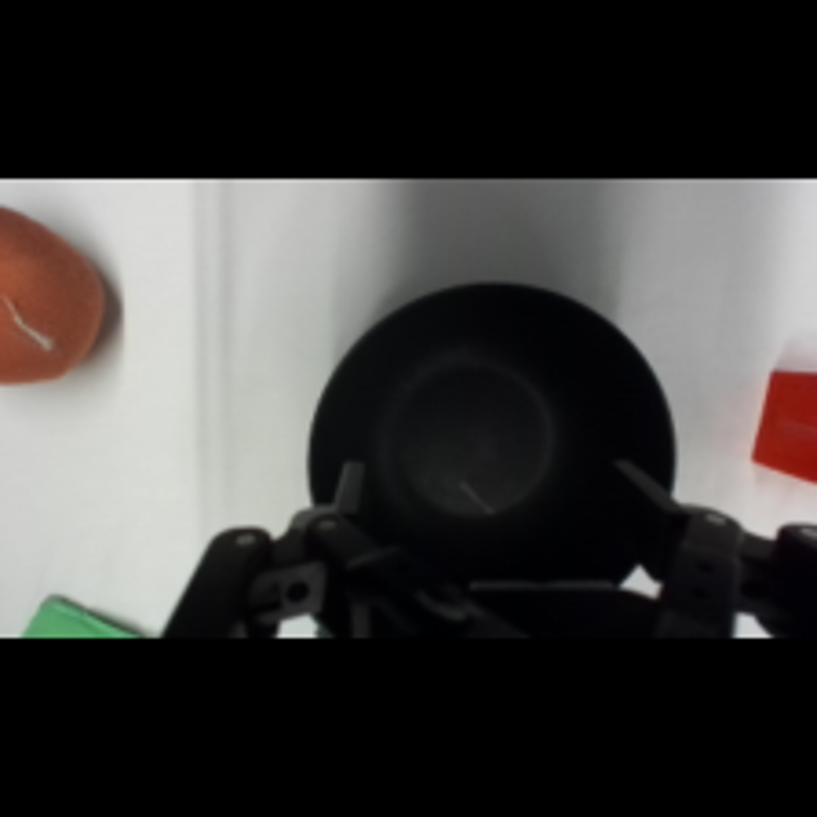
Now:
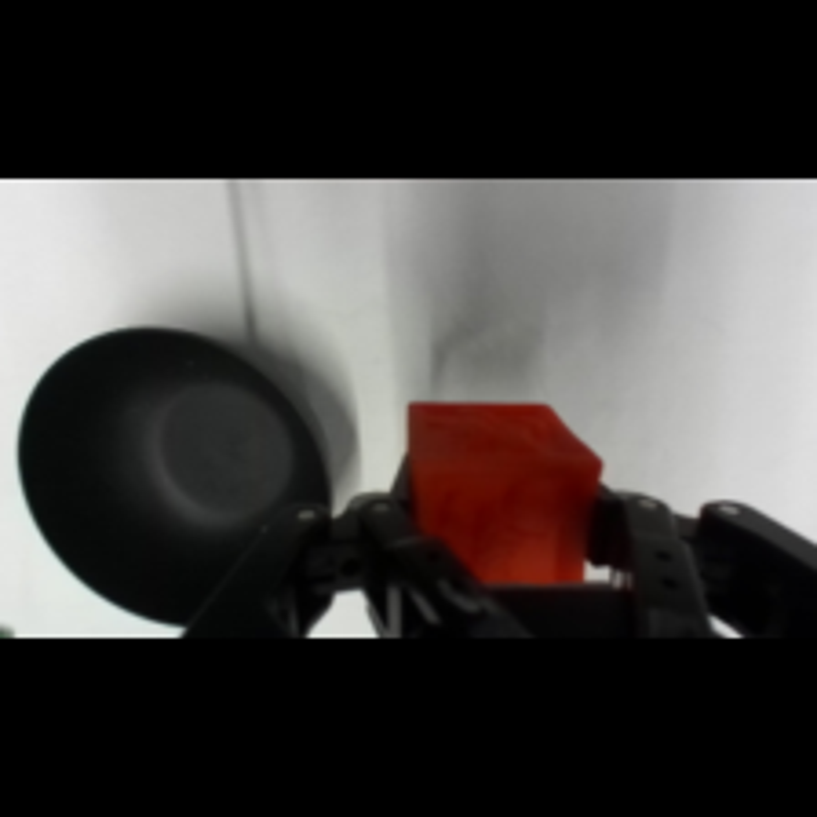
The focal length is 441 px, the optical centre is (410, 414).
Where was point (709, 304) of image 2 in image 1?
out of view
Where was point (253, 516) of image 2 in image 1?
[489, 513]
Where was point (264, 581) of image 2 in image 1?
on the gripper
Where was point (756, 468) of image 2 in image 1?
out of view
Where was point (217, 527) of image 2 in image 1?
[447, 523]
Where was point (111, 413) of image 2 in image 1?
[377, 383]
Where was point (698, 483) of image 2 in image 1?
out of view
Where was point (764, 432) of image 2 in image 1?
out of view
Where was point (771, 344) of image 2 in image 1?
out of view
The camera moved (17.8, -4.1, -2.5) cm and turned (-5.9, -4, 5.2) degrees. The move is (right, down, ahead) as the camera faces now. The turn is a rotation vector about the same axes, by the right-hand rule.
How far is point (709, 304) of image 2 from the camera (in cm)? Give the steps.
In image 1: out of view, so can't triangulate
Estimated depth ≈ 24.5 cm
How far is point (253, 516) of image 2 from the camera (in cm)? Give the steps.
In image 1: (489, 513)
Lens distortion: small
With the camera's turn undone = (489, 513) rotated by (5.9, 4, -5.2) degrees = (526, 459)
Parallax in x = 526 − 253 = 273 px
Pixels from centre = 526 − 410 = 116 px
Depth = (focal length × move right − pixels from centre × move ahead) ÷ parallax = (441 × 17.8 − 116 × (-2.5)) ÷ 273 = (7849.8 − (-290)) ÷ 273 = 8139.8 ÷ 273 = 29.8 cm
